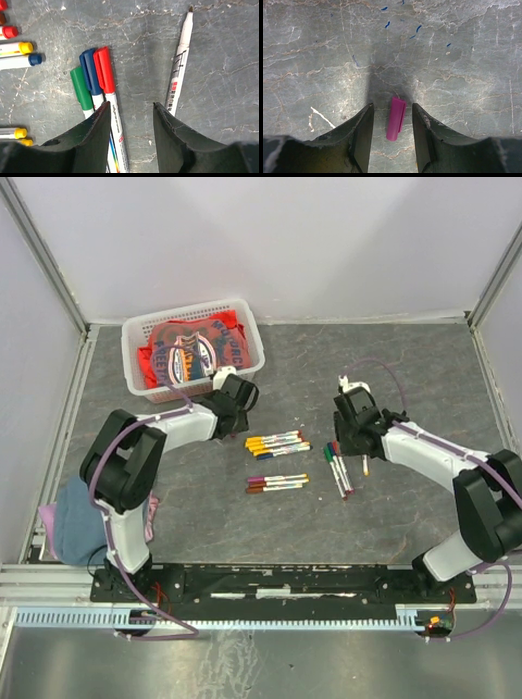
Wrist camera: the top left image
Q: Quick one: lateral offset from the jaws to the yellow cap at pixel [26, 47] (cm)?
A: left 9
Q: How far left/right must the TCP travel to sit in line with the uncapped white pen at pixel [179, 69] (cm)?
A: right 4
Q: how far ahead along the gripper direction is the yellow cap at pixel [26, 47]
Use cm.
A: 5
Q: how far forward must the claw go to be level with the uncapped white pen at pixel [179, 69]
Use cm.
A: 4
